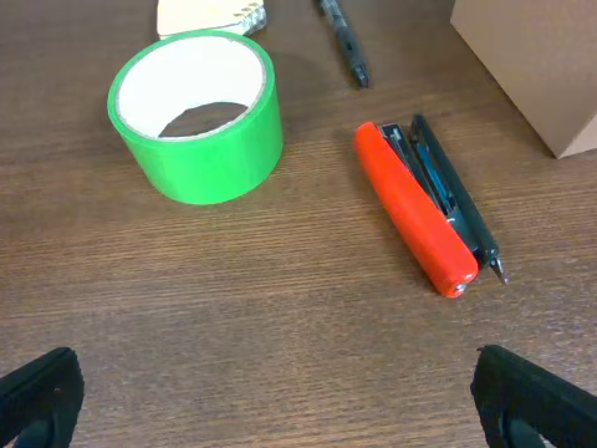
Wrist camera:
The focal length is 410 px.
In a mirrored, selfie-style preview of this shot, which way from the black pen near x=347, y=39 is the green tape roll near x=203, y=67: left or right?
Answer: Right.
To carry something from the black pen near x=347, y=39 over to the green tape roll near x=203, y=67, which direction in the camera image does the arm travel, right or left?
Answer: Left.
